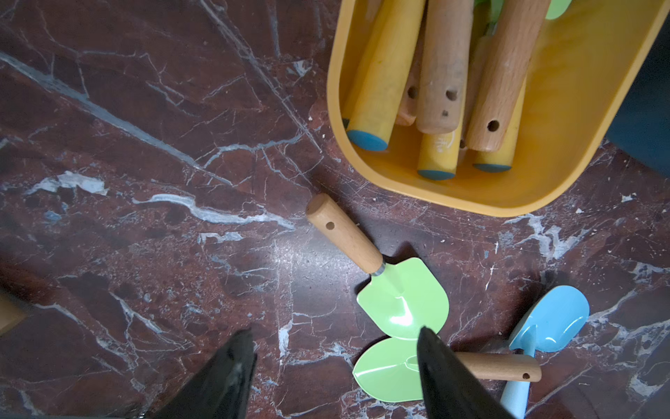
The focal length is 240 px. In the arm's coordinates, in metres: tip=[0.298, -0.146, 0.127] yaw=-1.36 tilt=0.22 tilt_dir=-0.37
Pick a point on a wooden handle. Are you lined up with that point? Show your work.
Wooden handle: at (326, 215)
Where the gripper would land: (317, 229)
Error right in the image ~ 0.005 m
Error up in the image ~ 0.023 m
Image right, in the arm's axes = (cos(yaw), sin(yaw)) = (cos(-1.36), sin(-1.36)) = (0.209, -0.978)
Image up, in the arm's axes = (-sin(yaw), cos(yaw)) = (0.978, 0.209)
Move = error right * image right + error up * image up = 0.005 * (0.209, -0.978) + 0.023 * (0.978, 0.209) = (0.024, 0.000) m
Target = tip + move = (0.298, -0.146) + (0.024, 0.000) = (0.322, -0.146) m
Length of the move = sqrt(0.024**2 + 0.000**2) = 0.024 m
Lined up (within 0.02 m)? 0.024 >= 0.02, so no
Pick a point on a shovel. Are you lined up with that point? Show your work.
Shovel: at (403, 300)
Where the gripper would land: (317, 229)
Error right in the image ~ 0.081 m
Error up in the image ~ -0.071 m
Image right, in the arm's axes = (cos(yaw), sin(yaw)) = (cos(-1.36), sin(-1.36)) = (0.209, -0.978)
Image up, in the arm's axes = (-sin(yaw), cos(yaw)) = (0.978, 0.209)
Move = error right * image right + error up * image up = 0.081 * (0.209, -0.978) + (-0.071) * (0.978, 0.209) = (-0.053, -0.094) m
Target = tip + move = (0.298, -0.146) + (-0.053, -0.094) = (0.245, -0.240) m
Length of the move = sqrt((-0.053)**2 + (-0.094)**2) = 0.108 m
Lined up (within 0.02 m)? 0.108 >= 0.02, so no
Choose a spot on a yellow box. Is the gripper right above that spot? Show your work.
Yellow box: at (592, 48)
Where the gripper would land: (317, 229)
Error right in the image ~ 0.174 m
Error up in the image ~ 0.123 m
Image right, in the arm's axes = (cos(yaw), sin(yaw)) = (cos(-1.36), sin(-1.36)) = (0.209, -0.978)
Image up, in the arm's axes = (-sin(yaw), cos(yaw)) = (0.978, 0.209)
Move = error right * image right + error up * image up = 0.174 * (0.209, -0.978) + 0.123 * (0.978, 0.209) = (0.157, -0.144) m
Target = tip + move = (0.298, -0.146) + (0.157, -0.144) = (0.455, -0.290) m
Length of the move = sqrt(0.157**2 + (-0.144)**2) = 0.213 m
Lined up (within 0.02 m)? 0.213 >= 0.02, so no
